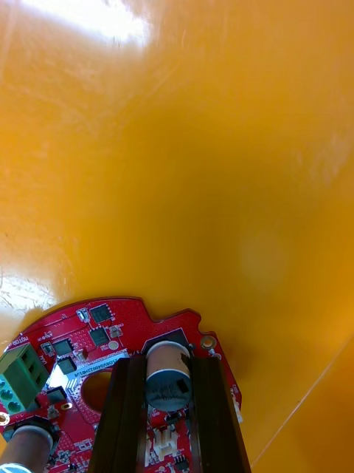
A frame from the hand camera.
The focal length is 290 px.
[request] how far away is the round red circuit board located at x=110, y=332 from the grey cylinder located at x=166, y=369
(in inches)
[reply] ~0.9 inches
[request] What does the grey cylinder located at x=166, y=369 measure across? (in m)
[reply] ~0.014 metres
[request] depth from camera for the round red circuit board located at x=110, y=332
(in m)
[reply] ~0.102 metres
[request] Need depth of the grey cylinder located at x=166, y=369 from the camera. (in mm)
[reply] ~90 millimetres
